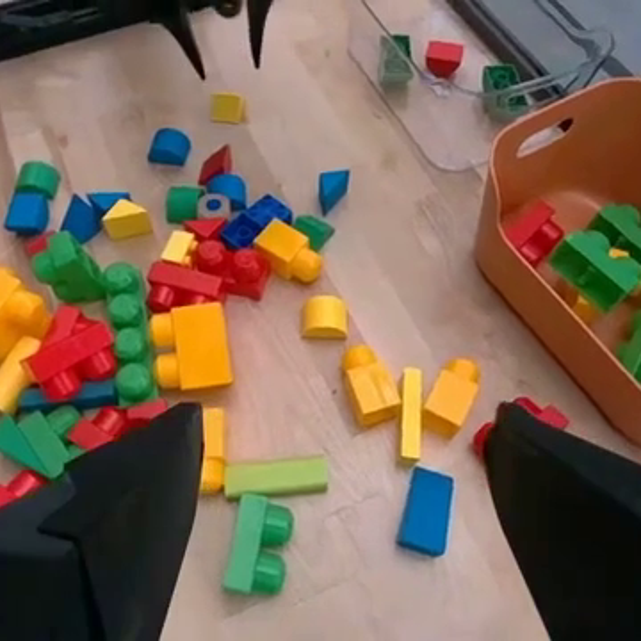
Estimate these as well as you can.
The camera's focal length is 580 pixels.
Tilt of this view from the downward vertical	28 deg
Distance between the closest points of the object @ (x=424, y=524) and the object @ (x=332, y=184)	24.5cm
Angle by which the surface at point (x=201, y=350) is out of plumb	82 deg
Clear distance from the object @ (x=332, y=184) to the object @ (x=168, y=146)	13.8cm
